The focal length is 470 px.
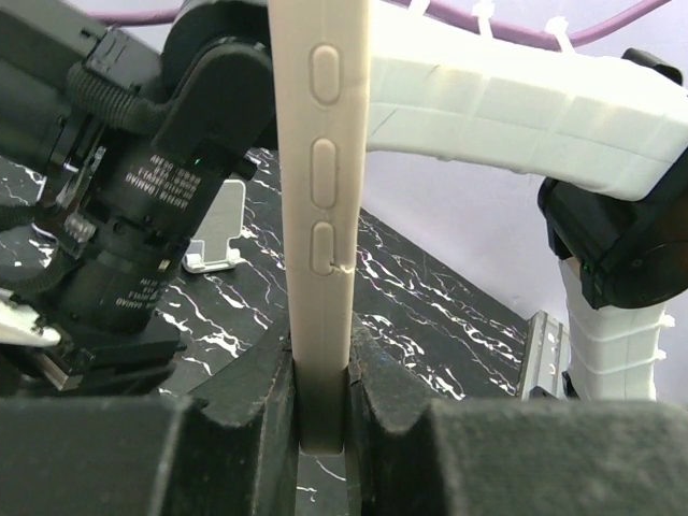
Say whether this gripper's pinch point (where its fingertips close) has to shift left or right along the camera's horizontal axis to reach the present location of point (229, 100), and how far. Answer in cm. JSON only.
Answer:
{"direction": "left", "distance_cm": 3.5}

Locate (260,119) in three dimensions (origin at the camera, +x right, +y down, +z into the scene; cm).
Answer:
(-3.2, -5.3, 17.9)

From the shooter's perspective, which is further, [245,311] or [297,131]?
[245,311]

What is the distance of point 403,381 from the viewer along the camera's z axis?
87 millimetres

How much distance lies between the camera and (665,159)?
237 mm

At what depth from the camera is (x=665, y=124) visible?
0.740 ft

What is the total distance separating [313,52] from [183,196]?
0.161 meters

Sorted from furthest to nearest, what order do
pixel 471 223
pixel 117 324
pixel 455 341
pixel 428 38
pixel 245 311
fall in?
pixel 471 223 > pixel 455 341 > pixel 245 311 > pixel 117 324 > pixel 428 38

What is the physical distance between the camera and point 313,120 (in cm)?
6.8

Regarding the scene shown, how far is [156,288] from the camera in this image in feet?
0.756

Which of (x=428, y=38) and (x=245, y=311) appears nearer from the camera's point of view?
(x=428, y=38)

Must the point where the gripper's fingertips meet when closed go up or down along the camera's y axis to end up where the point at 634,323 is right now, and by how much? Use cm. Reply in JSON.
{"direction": "down", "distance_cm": 2.8}

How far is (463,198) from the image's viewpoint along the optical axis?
0.748 meters

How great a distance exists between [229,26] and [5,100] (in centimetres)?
9.4

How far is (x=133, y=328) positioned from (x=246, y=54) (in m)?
0.146

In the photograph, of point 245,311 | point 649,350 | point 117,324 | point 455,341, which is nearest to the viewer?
point 117,324

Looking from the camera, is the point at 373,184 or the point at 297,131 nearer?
the point at 297,131

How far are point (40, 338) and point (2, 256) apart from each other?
30.9 centimetres

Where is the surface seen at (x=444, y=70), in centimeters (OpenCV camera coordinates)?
(4.2, -7.9, 19.8)

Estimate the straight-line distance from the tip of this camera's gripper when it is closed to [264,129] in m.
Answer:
0.085

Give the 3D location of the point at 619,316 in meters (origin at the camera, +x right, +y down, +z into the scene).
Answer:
(0.193, 0.041, 0.330)

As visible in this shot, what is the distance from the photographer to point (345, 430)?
0.111 meters

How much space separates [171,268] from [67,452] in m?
0.212

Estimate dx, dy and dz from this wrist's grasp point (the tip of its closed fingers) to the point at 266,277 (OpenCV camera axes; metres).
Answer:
(-0.088, 0.005, 0.417)

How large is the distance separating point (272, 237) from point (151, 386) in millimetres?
366

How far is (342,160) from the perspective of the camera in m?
0.072

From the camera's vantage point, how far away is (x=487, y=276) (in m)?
0.778
